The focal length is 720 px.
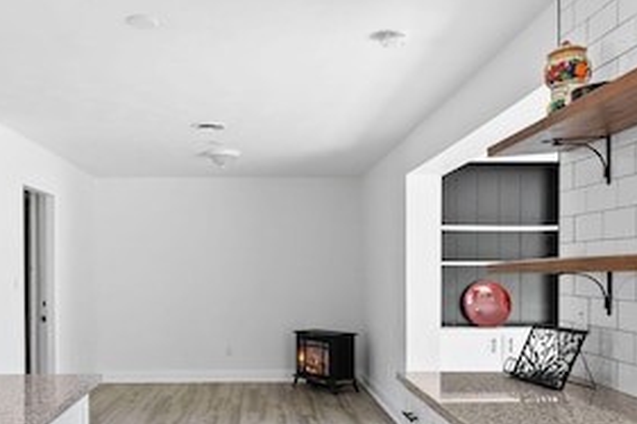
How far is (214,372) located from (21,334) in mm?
3082

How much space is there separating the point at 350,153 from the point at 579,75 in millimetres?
4479

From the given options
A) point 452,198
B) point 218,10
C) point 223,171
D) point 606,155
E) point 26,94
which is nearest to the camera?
point 606,155

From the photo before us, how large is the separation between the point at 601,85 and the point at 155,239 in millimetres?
6775

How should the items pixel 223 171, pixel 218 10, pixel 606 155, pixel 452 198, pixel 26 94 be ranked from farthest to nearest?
pixel 223 171, pixel 452 198, pixel 26 94, pixel 218 10, pixel 606 155

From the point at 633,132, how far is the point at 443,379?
1087 millimetres

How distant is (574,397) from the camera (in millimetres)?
2299

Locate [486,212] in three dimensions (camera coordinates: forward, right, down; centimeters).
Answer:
(653, 146, 1)

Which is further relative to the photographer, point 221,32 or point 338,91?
point 338,91

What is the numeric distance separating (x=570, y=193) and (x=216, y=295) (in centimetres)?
602

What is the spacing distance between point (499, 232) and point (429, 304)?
114 centimetres

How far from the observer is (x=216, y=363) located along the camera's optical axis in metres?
8.23

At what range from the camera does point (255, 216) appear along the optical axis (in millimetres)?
8434

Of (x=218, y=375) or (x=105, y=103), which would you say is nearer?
(x=105, y=103)

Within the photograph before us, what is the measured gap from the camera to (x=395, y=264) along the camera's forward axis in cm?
634

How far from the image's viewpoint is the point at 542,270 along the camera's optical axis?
2487 mm

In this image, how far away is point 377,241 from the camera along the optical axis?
7.44 metres

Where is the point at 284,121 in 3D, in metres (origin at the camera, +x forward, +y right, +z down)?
(5.25, -0.26, -0.64)

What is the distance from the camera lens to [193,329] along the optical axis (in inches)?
326

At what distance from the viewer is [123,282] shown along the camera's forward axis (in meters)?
8.27

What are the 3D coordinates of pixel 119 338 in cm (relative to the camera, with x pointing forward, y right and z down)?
(818, -233, 148)

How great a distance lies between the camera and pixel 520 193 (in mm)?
6598

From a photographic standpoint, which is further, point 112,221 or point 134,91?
point 112,221
